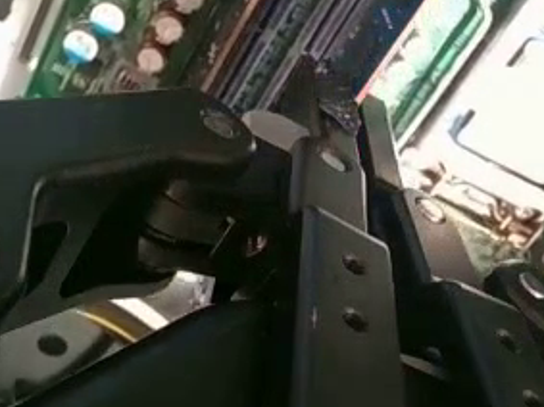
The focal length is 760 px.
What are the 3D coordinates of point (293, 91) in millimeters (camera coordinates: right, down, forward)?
(4, -23, 154)

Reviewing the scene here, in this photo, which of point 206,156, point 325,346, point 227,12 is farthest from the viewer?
point 227,12

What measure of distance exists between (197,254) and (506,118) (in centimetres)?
11.4

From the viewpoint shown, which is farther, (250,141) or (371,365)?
(250,141)

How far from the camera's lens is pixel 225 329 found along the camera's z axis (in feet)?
0.278

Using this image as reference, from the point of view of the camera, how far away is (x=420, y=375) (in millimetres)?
92

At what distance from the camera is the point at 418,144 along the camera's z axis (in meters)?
0.201

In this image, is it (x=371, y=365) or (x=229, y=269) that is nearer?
(x=371, y=365)

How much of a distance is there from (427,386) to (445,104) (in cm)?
11.7

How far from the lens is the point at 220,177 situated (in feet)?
0.347

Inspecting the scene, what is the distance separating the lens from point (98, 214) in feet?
0.314

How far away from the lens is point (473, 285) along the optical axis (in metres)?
0.111

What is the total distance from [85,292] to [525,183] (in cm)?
14.1

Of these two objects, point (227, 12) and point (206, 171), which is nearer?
point (206, 171)

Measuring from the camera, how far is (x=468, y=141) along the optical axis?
0.199m

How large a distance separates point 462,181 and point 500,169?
0.011 metres

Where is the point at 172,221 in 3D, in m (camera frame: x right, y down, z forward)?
(-0.014, 0.002, 0.107)

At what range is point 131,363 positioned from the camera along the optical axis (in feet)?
0.247

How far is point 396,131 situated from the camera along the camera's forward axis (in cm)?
20.1

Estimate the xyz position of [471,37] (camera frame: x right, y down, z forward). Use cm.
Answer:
(5.0, -4.1, 18.5)

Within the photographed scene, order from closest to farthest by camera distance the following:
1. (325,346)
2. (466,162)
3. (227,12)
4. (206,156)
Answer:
1. (325,346)
2. (206,156)
3. (227,12)
4. (466,162)
